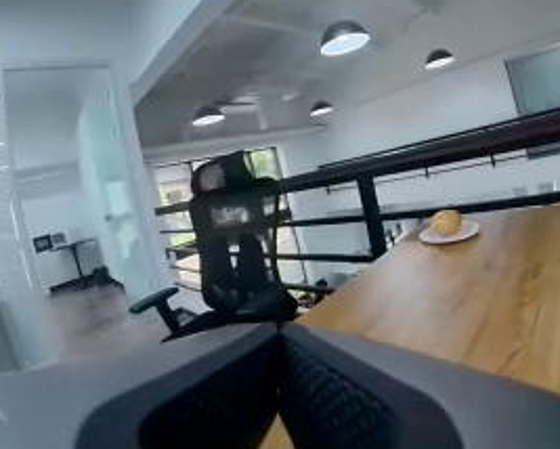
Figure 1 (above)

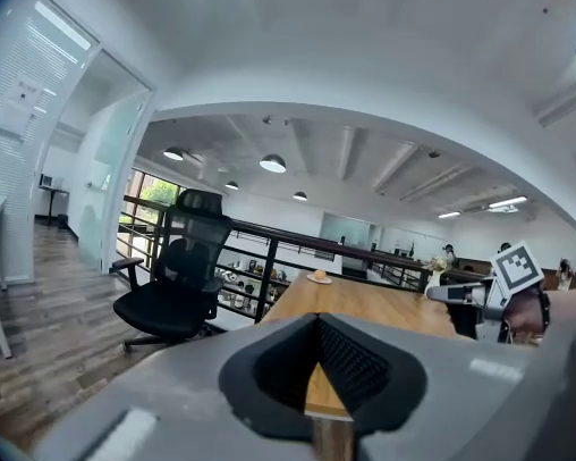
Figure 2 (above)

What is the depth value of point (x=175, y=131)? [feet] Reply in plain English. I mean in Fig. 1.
I'd estimate 18.3 ft.
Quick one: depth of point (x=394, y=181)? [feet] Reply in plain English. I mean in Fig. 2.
Point (x=394, y=181) sits about 16.1 ft away.
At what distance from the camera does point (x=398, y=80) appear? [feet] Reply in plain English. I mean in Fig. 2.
That's 3.6 ft.
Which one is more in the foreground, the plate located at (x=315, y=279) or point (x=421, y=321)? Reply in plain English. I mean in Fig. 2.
It's point (x=421, y=321).
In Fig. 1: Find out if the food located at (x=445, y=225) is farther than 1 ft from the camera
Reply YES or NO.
YES
